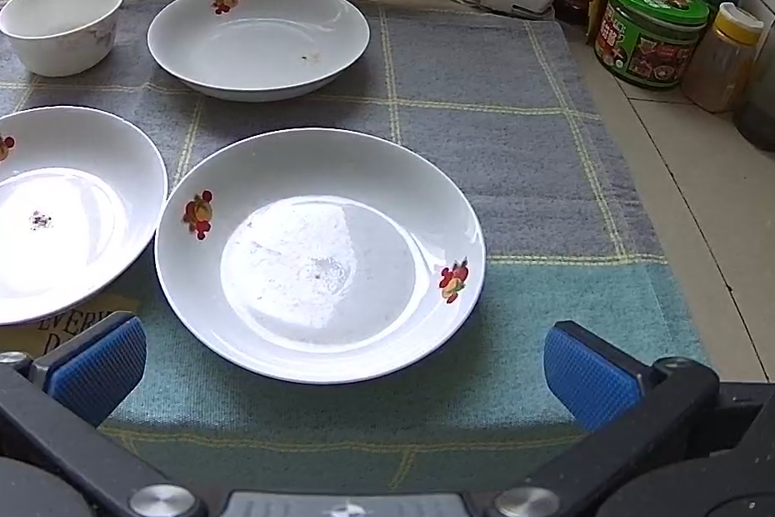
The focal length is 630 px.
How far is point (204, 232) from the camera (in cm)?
36.0
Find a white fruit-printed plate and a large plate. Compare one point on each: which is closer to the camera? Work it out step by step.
White fruit-printed plate: pixel (259, 41), depth ≈ 54.1 cm
Large plate: pixel (315, 255), depth ≈ 37.5 cm
Comparison: 37.5 < 54.1
Closer: large plate
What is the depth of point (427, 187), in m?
0.386
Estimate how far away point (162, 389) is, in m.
0.310
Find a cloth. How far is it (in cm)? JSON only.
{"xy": [491, 97], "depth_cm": 51.1}
